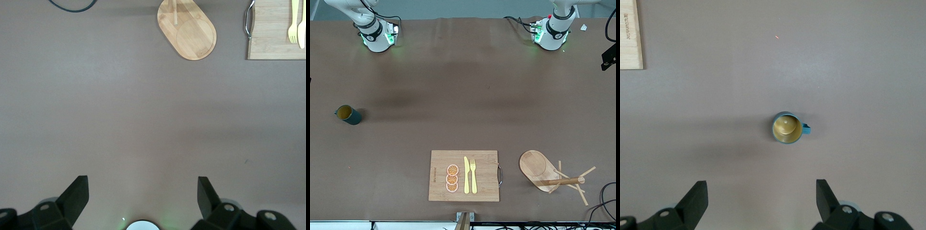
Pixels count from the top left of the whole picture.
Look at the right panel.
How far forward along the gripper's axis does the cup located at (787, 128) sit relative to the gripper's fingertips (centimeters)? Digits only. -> 42.0
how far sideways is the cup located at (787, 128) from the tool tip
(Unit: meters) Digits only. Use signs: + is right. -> 0.057
